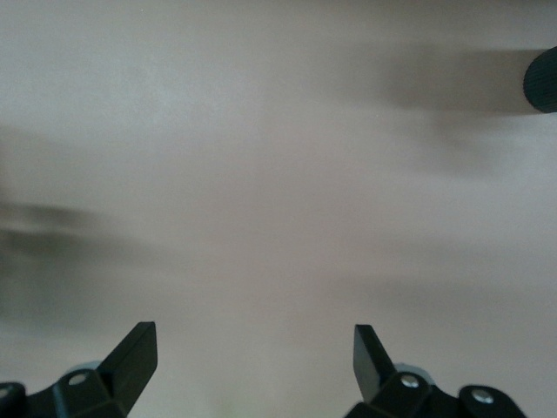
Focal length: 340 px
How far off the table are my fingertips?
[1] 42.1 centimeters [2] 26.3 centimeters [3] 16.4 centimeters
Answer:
1
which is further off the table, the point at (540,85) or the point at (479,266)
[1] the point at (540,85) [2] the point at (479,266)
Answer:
1
